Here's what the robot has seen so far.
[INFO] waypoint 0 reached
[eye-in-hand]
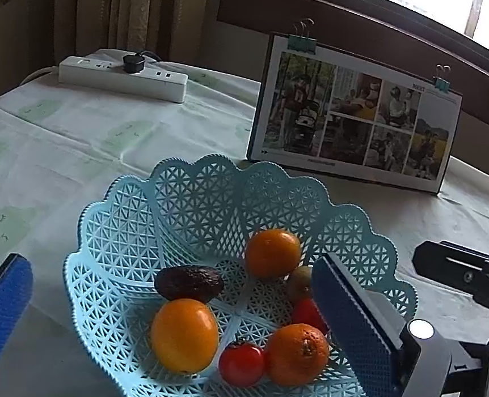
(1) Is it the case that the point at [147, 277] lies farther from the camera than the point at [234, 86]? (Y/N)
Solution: N
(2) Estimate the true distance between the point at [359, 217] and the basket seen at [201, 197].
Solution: 12.5 centimetres
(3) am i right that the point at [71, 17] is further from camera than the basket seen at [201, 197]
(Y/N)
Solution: Y
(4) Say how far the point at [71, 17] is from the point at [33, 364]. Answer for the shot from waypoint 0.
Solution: 77.0 centimetres
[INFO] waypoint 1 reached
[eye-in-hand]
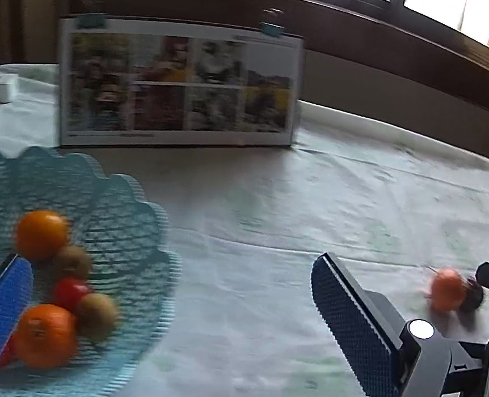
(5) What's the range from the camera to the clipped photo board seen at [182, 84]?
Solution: 36.8 centimetres
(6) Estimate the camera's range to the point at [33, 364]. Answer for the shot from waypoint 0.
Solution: 15.8 centimetres
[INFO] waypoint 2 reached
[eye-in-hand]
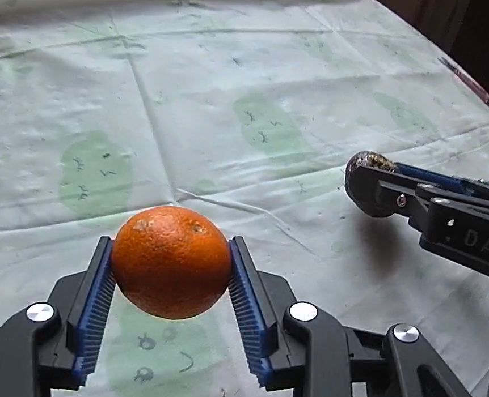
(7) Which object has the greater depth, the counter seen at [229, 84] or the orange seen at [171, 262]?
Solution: the counter
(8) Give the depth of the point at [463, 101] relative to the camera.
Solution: 36.1 centimetres
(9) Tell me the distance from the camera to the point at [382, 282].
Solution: 18.6 centimetres
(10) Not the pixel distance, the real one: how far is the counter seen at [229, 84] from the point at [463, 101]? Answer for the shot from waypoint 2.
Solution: 30.6 centimetres
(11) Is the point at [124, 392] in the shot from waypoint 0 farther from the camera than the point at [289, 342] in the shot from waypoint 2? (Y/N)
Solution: Y
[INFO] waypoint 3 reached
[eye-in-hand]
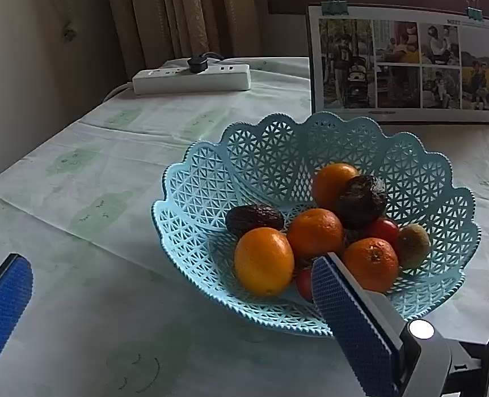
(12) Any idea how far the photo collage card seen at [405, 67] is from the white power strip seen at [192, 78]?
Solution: 31.1 centimetres
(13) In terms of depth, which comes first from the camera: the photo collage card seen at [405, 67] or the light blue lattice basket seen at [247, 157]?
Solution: the light blue lattice basket
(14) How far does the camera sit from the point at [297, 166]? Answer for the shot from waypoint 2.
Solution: 22.7 centimetres
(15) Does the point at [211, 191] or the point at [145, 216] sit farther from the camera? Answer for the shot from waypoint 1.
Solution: the point at [211, 191]
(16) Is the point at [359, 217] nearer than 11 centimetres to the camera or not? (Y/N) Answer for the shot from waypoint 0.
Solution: N
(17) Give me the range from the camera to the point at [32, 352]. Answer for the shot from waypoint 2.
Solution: 5.8 centimetres
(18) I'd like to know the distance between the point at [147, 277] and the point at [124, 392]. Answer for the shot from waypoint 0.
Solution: 10.9 centimetres
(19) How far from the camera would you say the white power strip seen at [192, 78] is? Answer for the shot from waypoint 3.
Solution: 50.6 centimetres
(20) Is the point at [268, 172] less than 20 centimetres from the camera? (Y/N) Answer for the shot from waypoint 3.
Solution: N
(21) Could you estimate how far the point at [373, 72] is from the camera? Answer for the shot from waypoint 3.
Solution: 38.5 centimetres
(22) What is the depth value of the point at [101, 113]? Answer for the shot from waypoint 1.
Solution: 34.3 centimetres
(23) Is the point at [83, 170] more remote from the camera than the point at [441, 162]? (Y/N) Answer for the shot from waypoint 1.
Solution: N
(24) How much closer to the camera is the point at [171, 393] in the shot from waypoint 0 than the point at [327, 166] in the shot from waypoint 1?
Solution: 27.9 centimetres
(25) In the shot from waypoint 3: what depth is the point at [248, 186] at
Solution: 29.3 centimetres
